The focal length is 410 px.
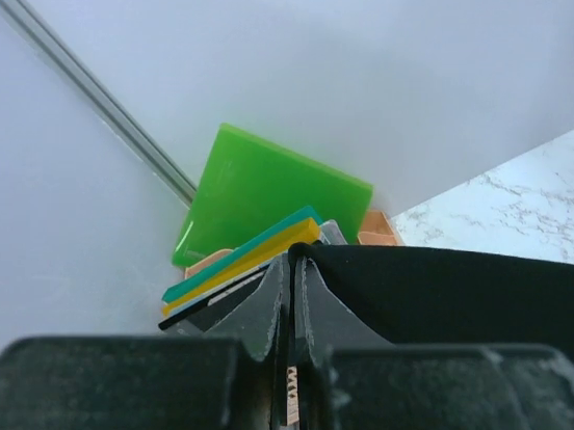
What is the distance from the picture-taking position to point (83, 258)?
49.9 centimetres

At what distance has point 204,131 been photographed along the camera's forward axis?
0.729 meters

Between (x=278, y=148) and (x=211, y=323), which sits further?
(x=278, y=148)

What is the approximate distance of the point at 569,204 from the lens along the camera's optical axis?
0.688 metres

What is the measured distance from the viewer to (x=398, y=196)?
85.8cm

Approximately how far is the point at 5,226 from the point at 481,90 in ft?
2.462

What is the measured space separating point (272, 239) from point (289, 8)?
358 millimetres

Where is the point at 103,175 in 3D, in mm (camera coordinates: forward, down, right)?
(608, -59, -272)

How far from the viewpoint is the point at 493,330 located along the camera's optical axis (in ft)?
0.553

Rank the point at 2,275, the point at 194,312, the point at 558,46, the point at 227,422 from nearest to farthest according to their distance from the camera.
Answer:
the point at 227,422
the point at 2,275
the point at 194,312
the point at 558,46

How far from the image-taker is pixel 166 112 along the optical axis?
0.701 m

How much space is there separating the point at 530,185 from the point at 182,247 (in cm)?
64.9

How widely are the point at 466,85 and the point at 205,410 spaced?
0.797 metres

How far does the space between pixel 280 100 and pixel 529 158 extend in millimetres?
513

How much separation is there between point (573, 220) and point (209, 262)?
24.00 inches

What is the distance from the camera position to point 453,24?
0.647 meters

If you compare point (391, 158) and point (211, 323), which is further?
point (391, 158)

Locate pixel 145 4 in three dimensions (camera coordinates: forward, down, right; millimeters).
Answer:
(596, -309, -208)

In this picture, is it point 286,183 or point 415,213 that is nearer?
point 286,183

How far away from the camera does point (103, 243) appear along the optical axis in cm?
54.0

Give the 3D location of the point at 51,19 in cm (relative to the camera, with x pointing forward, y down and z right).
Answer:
(59.7, -28.7, -34.5)

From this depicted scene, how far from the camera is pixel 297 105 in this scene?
71.2 centimetres

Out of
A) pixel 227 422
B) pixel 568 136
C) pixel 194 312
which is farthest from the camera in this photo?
pixel 568 136
